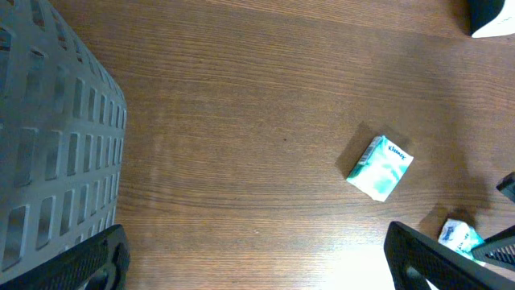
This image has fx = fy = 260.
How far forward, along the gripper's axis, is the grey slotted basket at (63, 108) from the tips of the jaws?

It's 2.8in.

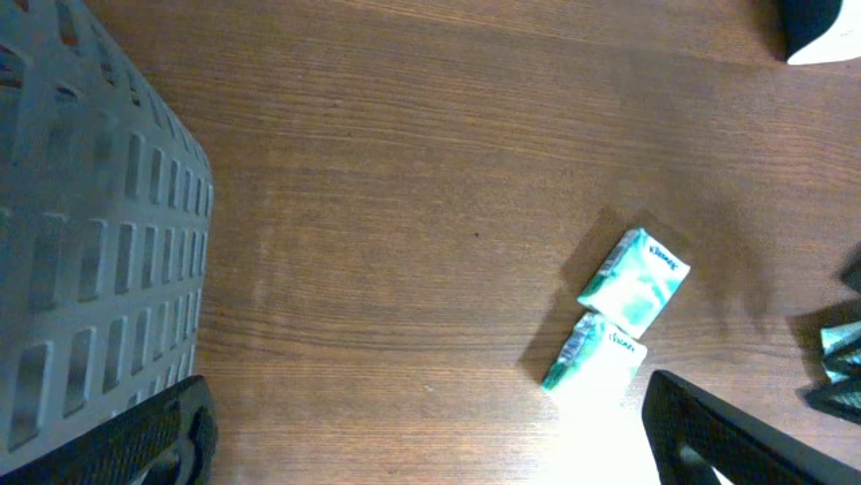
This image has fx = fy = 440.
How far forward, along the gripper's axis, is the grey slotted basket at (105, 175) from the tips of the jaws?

It's 2.8in.

